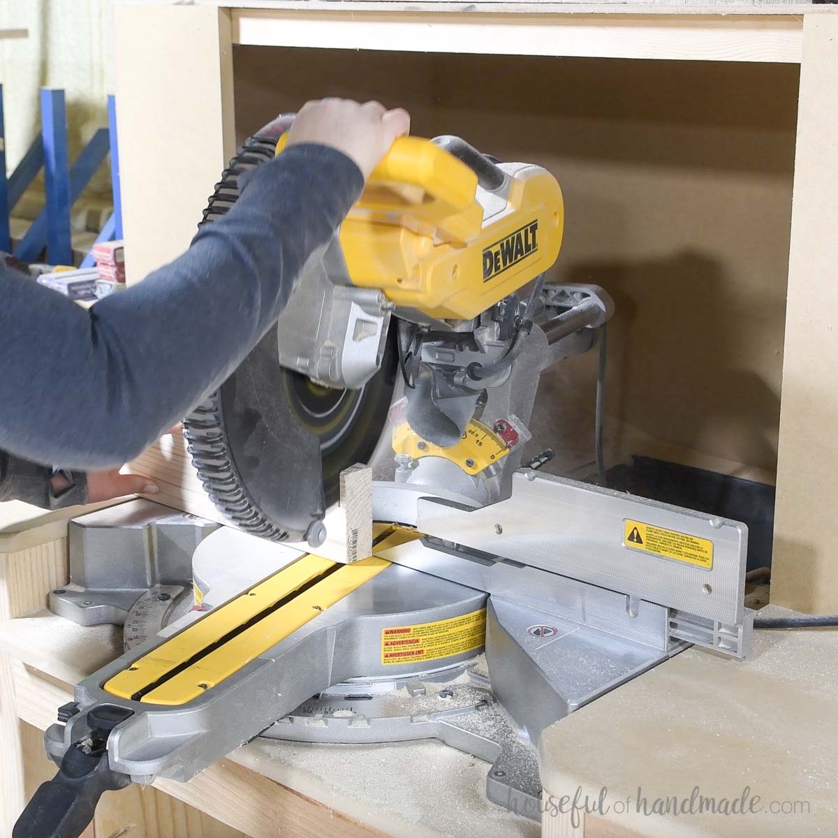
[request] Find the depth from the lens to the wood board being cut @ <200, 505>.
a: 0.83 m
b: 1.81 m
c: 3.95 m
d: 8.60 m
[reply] b
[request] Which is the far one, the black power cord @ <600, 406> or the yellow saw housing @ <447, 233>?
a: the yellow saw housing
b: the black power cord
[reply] b
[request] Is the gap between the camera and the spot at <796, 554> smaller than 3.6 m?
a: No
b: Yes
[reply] b
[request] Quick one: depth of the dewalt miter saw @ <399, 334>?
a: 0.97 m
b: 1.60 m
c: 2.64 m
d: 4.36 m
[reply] b
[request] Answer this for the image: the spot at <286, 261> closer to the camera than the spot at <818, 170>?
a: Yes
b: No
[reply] a
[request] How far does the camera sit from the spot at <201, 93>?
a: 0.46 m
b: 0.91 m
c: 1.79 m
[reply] c
